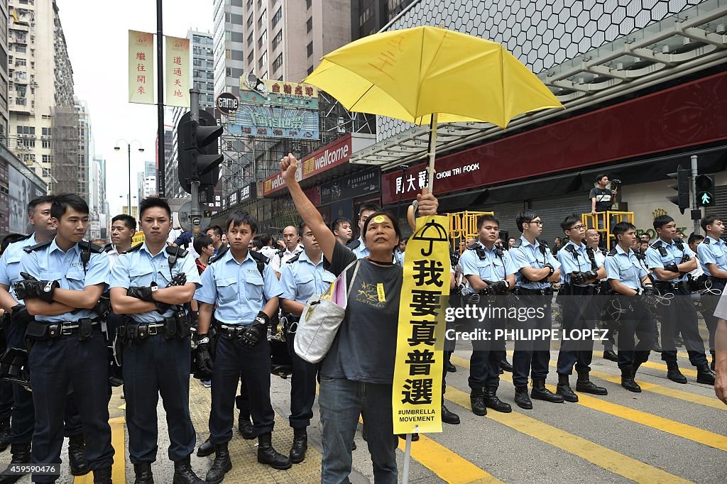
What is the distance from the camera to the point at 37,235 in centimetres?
430

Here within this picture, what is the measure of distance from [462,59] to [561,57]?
13.6 meters

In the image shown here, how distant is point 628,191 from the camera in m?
13.4

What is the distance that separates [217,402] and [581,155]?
12.9m

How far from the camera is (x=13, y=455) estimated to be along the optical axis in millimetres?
4090

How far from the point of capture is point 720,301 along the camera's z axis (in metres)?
2.89

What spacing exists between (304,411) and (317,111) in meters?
28.4

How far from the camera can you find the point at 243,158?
4853cm

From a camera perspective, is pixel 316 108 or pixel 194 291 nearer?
pixel 194 291

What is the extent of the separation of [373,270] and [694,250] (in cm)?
799

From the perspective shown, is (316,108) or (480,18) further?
(316,108)

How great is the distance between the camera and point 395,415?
9.45ft

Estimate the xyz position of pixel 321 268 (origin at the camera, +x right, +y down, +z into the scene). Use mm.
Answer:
(-411, 263, 4906)

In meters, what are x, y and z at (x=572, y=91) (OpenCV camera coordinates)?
(5.79, -4.16, 13.73)

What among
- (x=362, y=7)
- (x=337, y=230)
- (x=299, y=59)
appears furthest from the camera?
(x=299, y=59)

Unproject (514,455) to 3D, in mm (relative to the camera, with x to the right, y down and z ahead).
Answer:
(1281, 1817, 4211)

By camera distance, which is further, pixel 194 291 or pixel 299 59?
pixel 299 59

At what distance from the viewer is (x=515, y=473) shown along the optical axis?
3.88m

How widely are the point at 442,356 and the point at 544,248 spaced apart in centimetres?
358

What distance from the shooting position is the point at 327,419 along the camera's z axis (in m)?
2.88

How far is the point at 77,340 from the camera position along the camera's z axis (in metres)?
3.54

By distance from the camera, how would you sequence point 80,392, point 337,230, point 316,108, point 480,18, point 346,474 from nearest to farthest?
1. point 346,474
2. point 80,392
3. point 337,230
4. point 480,18
5. point 316,108

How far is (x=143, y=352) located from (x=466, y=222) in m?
12.4
